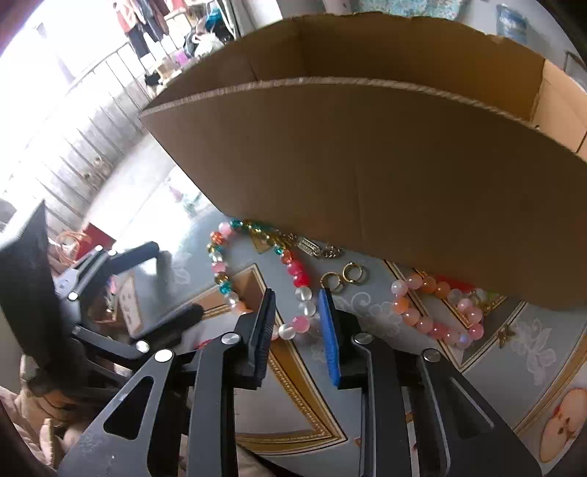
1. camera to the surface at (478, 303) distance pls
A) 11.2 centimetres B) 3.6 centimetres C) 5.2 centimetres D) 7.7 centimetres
A) 11.2 centimetres
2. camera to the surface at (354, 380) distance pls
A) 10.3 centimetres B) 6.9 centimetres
B) 6.9 centimetres
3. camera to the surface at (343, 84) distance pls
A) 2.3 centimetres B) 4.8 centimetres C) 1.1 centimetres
B) 4.8 centimetres
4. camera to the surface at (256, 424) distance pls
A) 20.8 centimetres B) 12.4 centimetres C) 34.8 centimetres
B) 12.4 centimetres
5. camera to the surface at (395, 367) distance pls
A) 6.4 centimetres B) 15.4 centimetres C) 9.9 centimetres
A) 6.4 centimetres
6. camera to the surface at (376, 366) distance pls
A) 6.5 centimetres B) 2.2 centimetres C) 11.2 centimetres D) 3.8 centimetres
A) 6.5 centimetres
